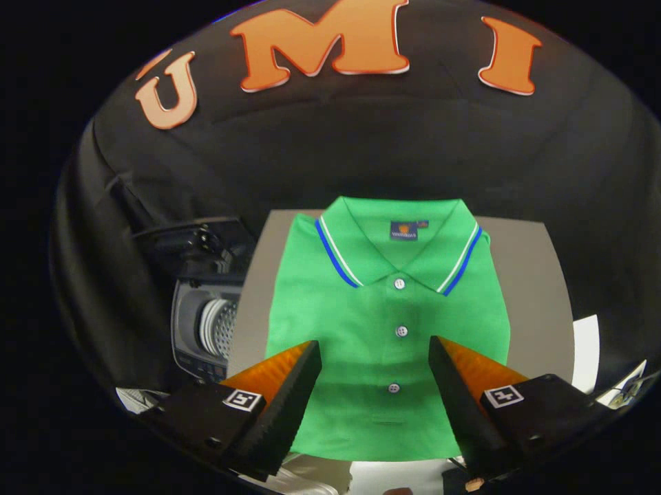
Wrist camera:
1. Where along the depth axis is the green polo shirt at column 387, row 358, counting from the camera in cm? Roughly is fine.
18
2. Where along the depth axis is the small label at column 403, row 231, counting from the camera in cm? Roughly is fine.
29
3. Where along the depth axis is the grey table at column 533, row 289, counting from the camera in cm? Roughly is fine.
19
